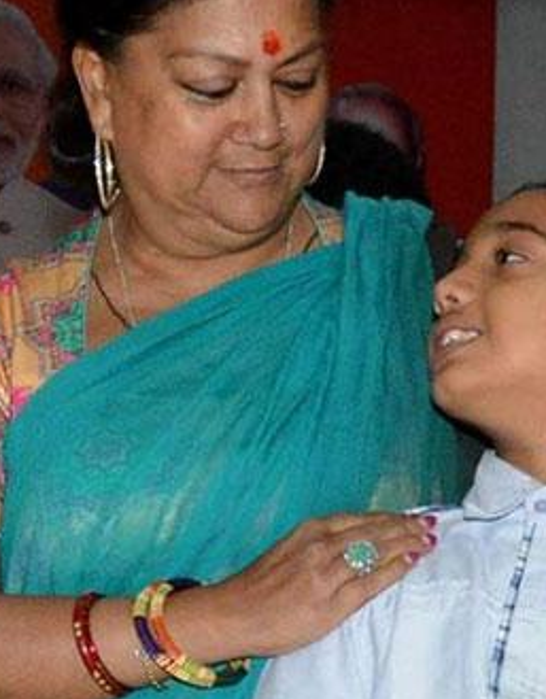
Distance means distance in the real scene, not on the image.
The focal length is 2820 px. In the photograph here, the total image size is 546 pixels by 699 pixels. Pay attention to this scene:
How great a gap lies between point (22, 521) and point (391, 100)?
10.9 feet

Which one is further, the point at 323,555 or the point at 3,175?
the point at 3,175

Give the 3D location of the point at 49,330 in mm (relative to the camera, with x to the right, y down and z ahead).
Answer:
(-193, -17, 2450)

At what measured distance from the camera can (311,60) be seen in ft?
7.86

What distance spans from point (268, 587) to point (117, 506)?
203 mm

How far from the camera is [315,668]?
2.18 meters

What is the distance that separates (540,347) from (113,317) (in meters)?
0.43

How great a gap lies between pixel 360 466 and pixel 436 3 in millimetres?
3376

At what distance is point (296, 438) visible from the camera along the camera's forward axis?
235cm

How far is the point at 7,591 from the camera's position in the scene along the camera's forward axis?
2.36 m

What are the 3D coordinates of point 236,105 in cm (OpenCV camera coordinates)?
(-3, -20, 235)

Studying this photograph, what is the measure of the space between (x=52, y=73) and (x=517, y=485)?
3518 millimetres

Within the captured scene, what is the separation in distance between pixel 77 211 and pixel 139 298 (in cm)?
304

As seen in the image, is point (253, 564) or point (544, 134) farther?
point (544, 134)

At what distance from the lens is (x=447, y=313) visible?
2.27 metres

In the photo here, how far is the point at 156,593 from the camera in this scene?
2236 millimetres

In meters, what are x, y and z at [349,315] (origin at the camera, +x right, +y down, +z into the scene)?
(0.07, -0.03, 2.42)

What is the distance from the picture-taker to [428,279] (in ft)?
8.12

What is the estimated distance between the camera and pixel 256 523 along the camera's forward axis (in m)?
2.33

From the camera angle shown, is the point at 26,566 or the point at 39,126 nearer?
the point at 26,566

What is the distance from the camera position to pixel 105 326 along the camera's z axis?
2.47 meters
